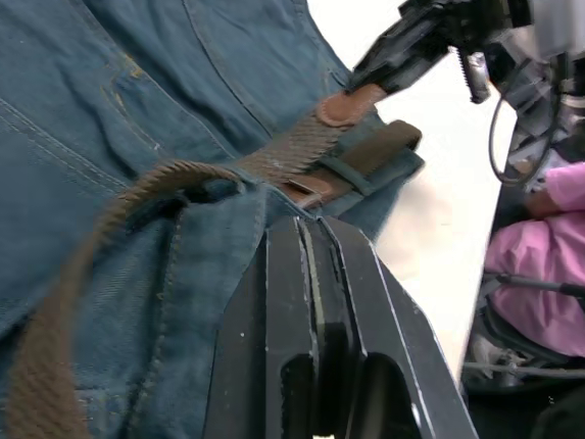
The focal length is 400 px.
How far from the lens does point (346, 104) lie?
0.805 ft

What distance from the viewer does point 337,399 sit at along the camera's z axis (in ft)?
0.217

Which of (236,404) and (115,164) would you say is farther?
(115,164)

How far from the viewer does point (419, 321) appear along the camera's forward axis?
64 millimetres

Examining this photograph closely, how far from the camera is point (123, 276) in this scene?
169 millimetres

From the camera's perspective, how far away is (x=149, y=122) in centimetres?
23.0

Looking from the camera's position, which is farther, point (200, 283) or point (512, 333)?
point (512, 333)

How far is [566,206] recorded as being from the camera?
3.057ft

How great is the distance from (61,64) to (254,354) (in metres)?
0.226

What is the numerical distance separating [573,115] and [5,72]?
1.260ft

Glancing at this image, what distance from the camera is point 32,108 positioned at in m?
0.198

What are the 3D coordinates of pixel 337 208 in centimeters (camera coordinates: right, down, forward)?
(3.0, -0.7, 27.4)

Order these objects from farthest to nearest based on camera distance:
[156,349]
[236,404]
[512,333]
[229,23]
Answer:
[512,333], [229,23], [156,349], [236,404]

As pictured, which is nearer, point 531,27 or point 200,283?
point 200,283

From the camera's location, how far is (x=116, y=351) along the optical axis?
5.98 inches

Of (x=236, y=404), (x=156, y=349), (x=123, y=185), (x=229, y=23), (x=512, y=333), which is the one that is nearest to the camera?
(x=236, y=404)

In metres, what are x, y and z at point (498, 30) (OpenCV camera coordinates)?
(0.118, -0.109, 0.229)

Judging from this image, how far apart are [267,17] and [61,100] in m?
0.200

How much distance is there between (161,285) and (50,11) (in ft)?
0.598

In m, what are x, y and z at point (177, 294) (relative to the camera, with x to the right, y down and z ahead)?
(-0.046, 0.030, 0.160)

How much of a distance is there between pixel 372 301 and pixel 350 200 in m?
0.225

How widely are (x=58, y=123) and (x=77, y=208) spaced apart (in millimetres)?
50

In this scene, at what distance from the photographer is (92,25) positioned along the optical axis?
240mm
